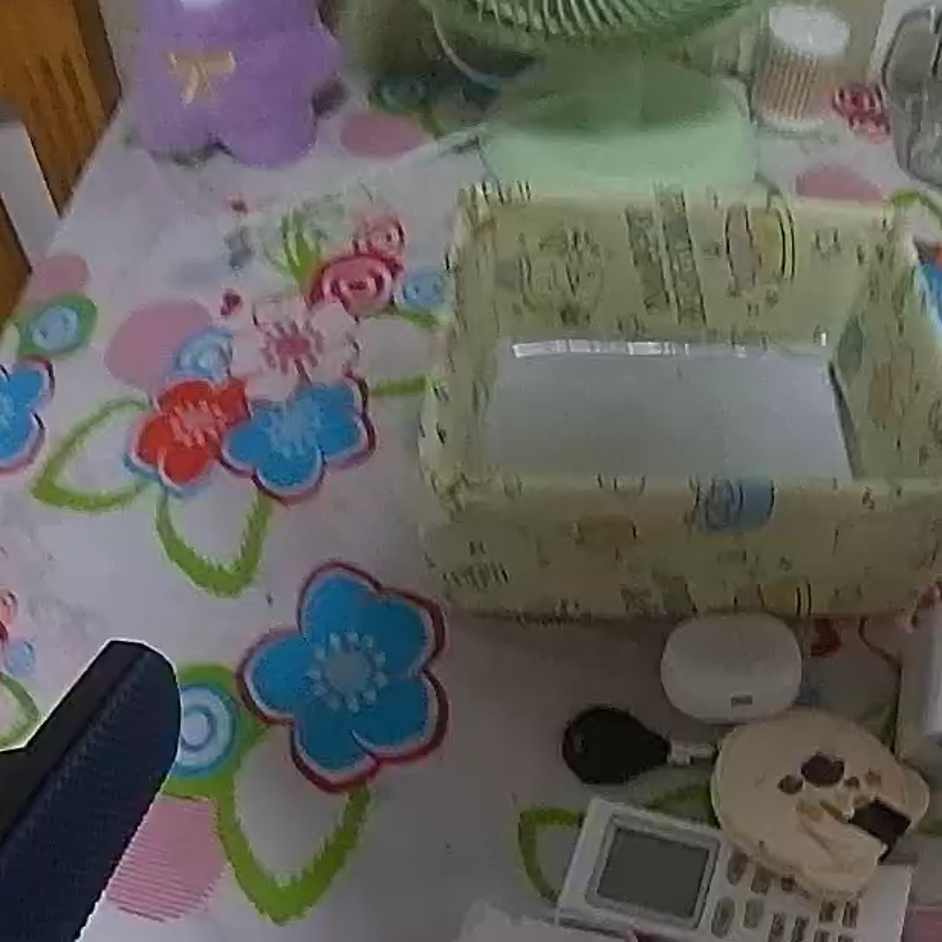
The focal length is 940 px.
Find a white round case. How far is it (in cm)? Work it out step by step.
Location: (731, 670)
Endpoints: (659, 670), (802, 670)
Apparent size = 802 − 659 = 143 px
True size ≈ 5.4 cm
Depth = focal length × true size ÷ apparent size = 940 × 5.4 ÷ 143 = 35.5 cm
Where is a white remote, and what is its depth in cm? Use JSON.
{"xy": [705, 889], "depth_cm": 28.7}
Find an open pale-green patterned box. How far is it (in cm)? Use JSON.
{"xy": [705, 522], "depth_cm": 30.4}
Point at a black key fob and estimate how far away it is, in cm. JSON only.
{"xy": [609, 743], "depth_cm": 33.6}
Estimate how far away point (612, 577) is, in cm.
33.8
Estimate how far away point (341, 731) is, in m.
0.338
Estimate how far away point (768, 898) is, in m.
0.284
